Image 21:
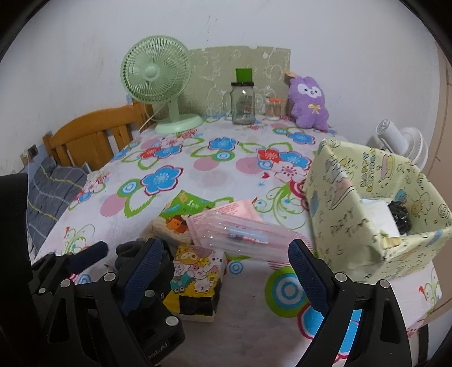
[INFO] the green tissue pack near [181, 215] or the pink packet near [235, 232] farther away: green tissue pack
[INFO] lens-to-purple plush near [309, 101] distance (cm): 45.9
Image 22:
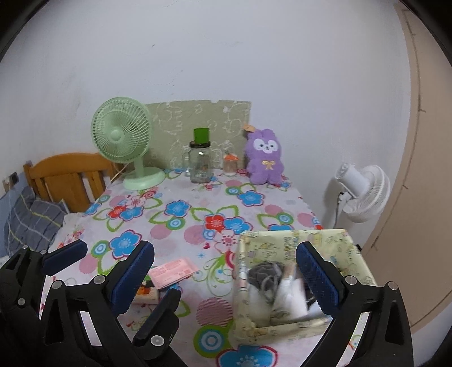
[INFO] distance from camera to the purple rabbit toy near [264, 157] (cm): 58.5
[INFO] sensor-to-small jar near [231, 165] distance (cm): 63.5
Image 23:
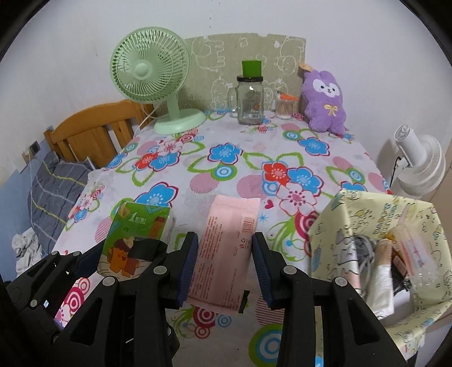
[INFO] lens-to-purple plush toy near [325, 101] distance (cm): 38.0
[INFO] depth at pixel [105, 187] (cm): 32.6
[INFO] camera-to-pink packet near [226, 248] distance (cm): 11.6
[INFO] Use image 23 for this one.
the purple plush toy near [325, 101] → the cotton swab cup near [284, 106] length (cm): 12.9
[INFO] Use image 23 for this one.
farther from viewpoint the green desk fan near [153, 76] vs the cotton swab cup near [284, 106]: cotton swab cup
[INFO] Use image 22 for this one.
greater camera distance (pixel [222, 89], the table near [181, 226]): pixel [222, 89]
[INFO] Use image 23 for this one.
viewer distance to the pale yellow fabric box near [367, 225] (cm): 15.4
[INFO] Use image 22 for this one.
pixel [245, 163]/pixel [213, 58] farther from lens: pixel [245, 163]
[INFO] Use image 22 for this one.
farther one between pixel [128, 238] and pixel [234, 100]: pixel [234, 100]
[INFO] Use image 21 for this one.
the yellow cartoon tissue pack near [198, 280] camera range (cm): 14.3
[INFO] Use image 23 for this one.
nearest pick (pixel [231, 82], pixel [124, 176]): pixel [124, 176]
